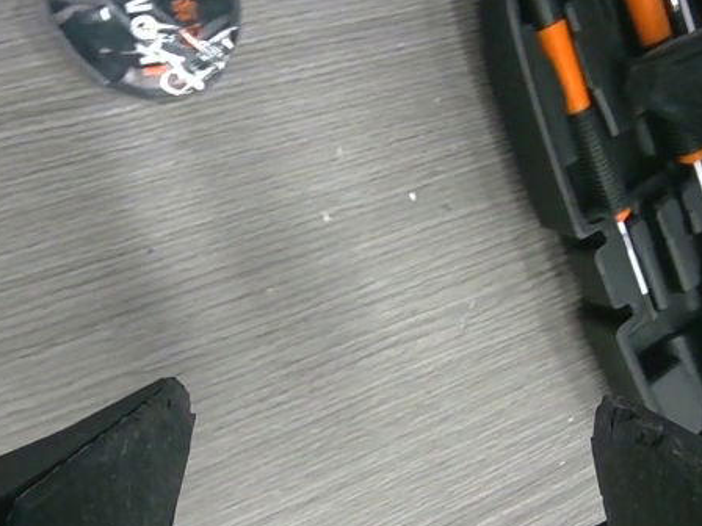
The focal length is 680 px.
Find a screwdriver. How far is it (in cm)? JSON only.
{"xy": [553, 28], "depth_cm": 23.7}
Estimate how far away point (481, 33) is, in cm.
25.4
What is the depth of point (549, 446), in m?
0.30
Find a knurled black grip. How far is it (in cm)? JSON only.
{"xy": [605, 182], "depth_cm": 25.7}
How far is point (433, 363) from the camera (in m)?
0.27
